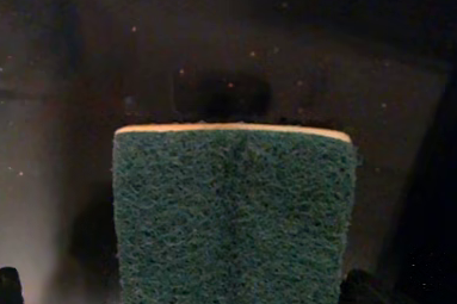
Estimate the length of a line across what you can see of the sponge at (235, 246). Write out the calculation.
Real size ≈ 4.8 cm
Opposite edges: (117, 246), (345, 246)
Apparent size = 345 − 117 = 228 px
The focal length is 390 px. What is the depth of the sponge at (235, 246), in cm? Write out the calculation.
Distance from the camera = focal length × real size / apparent size = 390 × 4.8 / 228 = 8.2 cm
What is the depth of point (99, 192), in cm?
11.8
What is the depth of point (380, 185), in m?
0.111
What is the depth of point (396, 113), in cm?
10.9
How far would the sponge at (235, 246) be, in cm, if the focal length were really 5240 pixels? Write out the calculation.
Distance from the camera = focal length × real size / apparent size = 5240 × 4.8 / 228 = 110.3 cm
